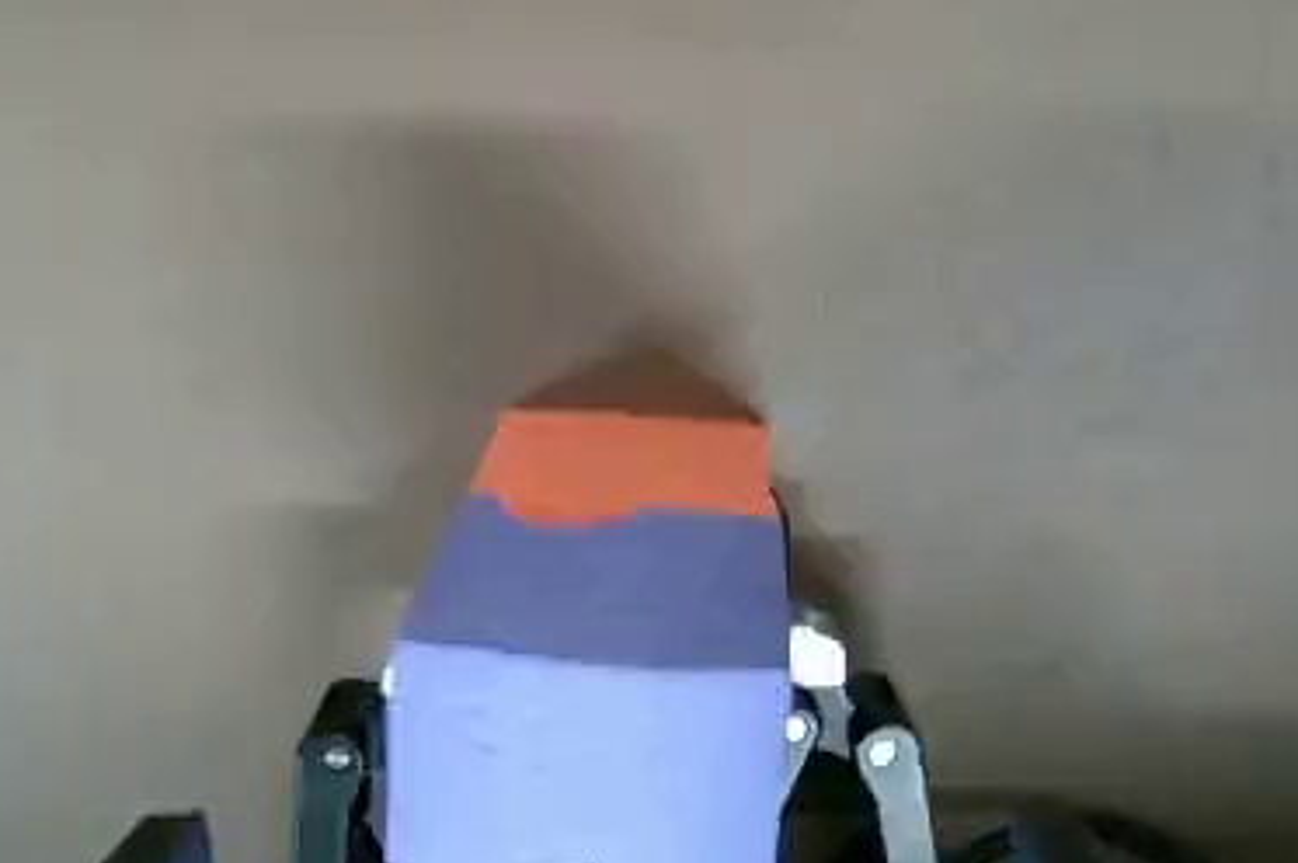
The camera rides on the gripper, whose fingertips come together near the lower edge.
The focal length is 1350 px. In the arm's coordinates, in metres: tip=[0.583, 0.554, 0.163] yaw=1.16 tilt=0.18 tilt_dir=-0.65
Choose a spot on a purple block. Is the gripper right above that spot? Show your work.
Purple block: at (579, 816)
Where the gripper would land: (654, 628)
Gap right in the image ~ -0.011 m
Gap up in the image ~ -0.024 m
Image right, in the arm's axes = (cos(yaw), sin(yaw)) = (cos(1.16), sin(1.16)) = (0.399, 0.917)
Image up, in the arm's axes = (-sin(yaw), cos(yaw)) = (-0.917, 0.399)
Move = gap right * image right + gap up * image up = -0.011 * (0.399, 0.917) + (-0.024) * (-0.917, 0.399) = (0.018, -0.020) m
New position = tip + move = (0.583, 0.554) + (0.018, -0.020) = (0.601, 0.534) m
Distance to move = sqrt(0.018**2 + (-0.020)**2) = 0.027 m
Lined up (within 0.02 m)? 0.027 >= 0.02, so no
